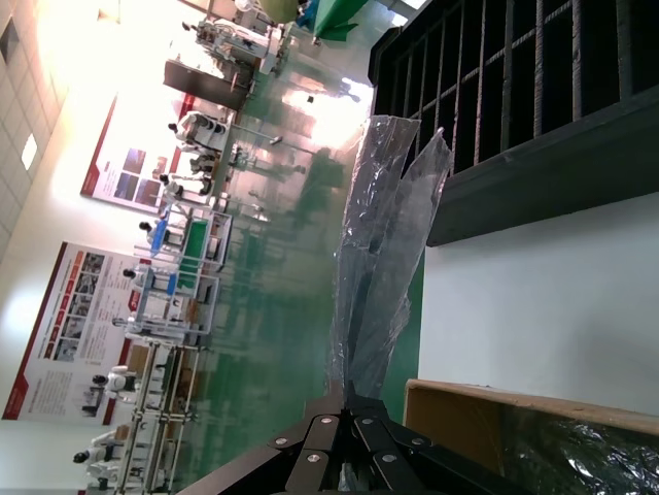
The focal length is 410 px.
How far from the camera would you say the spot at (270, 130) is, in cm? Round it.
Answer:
565 cm from the camera.
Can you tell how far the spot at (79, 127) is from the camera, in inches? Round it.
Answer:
Close to 256 in.
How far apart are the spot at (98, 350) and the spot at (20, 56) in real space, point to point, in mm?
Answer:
Estimated: 4154 mm.
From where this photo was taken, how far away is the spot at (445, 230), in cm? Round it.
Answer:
It's roughly 59 cm from the lens.
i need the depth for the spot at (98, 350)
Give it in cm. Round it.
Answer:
I'd estimate 614 cm.
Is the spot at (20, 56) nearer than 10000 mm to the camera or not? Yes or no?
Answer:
yes
